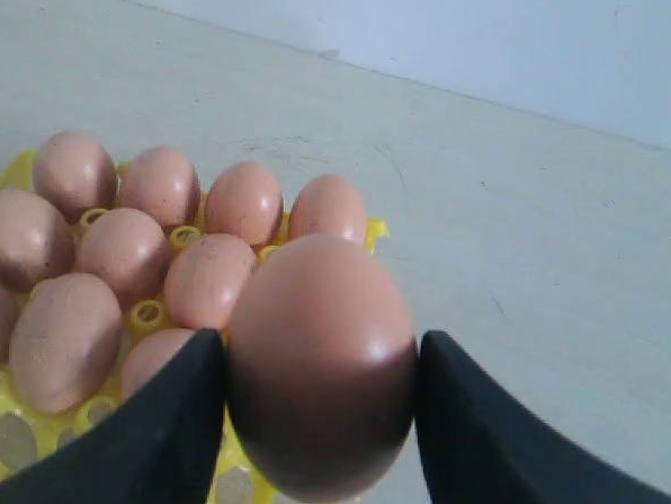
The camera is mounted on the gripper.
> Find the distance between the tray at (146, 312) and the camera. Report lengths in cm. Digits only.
26.0
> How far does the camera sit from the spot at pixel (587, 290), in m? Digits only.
0.360
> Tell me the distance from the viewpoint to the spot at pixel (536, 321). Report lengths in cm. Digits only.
33.9
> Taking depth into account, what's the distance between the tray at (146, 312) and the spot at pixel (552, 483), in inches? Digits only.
8.7
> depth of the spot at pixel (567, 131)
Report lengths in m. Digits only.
0.466
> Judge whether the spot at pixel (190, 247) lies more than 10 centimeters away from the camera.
yep
